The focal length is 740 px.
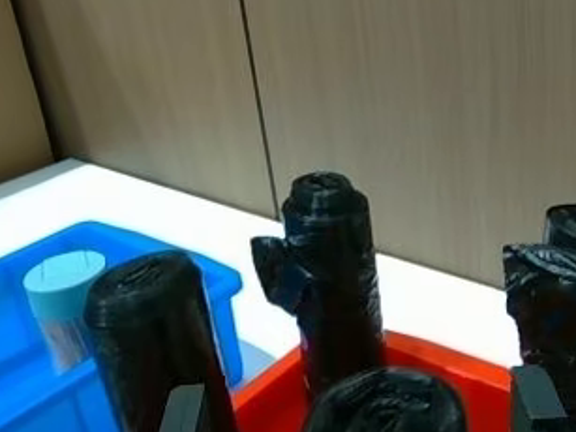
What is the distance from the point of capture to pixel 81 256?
0.480 m

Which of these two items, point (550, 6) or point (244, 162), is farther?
point (244, 162)

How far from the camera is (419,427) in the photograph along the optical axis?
0.178 m

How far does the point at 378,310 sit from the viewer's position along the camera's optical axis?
1.101 feet

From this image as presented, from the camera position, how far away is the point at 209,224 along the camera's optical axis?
71.4 centimetres

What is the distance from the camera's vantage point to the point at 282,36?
59.6cm

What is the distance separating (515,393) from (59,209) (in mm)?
713

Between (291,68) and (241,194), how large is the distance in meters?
0.164

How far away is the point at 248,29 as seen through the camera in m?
0.622

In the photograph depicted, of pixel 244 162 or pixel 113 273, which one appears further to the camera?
pixel 244 162

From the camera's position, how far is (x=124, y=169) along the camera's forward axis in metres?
0.874

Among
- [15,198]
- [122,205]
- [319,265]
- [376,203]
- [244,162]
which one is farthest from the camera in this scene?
[15,198]

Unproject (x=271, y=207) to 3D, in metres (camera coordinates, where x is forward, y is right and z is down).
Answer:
(0.694, -0.015, -0.009)

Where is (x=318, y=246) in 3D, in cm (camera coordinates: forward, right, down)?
(31.6, 1.3, 1.3)

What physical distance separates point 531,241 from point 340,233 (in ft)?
0.761

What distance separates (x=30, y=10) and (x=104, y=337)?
737 millimetres

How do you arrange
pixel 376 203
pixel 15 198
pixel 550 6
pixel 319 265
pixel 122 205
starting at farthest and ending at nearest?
pixel 15 198
pixel 122 205
pixel 376 203
pixel 550 6
pixel 319 265

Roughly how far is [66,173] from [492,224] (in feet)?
1.889

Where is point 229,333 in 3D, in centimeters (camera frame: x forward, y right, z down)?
(46.4, -3.5, 7.1)

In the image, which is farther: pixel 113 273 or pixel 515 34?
pixel 515 34

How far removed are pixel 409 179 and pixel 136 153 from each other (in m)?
0.390

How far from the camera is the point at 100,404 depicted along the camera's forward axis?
40.3cm

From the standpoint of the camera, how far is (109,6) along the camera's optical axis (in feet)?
2.503
